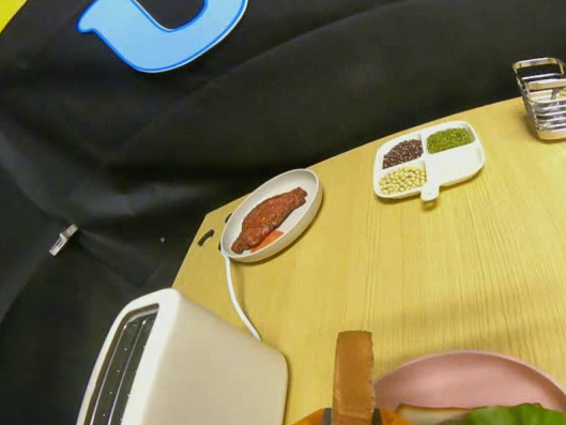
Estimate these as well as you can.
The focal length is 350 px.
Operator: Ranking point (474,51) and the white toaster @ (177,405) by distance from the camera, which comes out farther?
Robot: Point (474,51).
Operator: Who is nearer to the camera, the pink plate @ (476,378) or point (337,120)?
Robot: The pink plate @ (476,378).
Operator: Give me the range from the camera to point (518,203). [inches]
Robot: ~12.6 inches.
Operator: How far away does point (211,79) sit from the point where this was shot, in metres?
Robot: ~0.635 metres.
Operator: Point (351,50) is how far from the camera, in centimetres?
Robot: ~55.2 centimetres.
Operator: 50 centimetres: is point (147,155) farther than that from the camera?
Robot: Yes.
